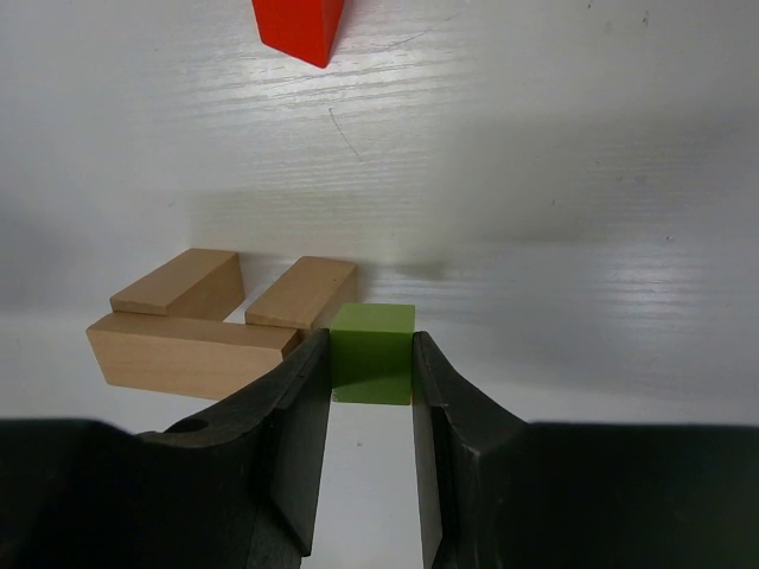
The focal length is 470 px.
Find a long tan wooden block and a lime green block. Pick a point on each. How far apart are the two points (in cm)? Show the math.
Long tan wooden block: at (196, 358), depth ≈ 15.2 cm
Lime green block: at (370, 334), depth ≈ 13.7 cm
Difference across the image ≈ 5.8 cm
Depth difference = 15.2 - 13.7 = 1.5 cm
Total distance = sqrt(difference across the image^2 + depth difference^2) = sqrt(5.8^2 + 1.5^2) = 6.0 cm
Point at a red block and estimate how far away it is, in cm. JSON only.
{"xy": [299, 29], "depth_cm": 14.9}
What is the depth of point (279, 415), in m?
0.080
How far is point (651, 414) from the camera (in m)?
0.190
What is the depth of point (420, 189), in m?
0.173
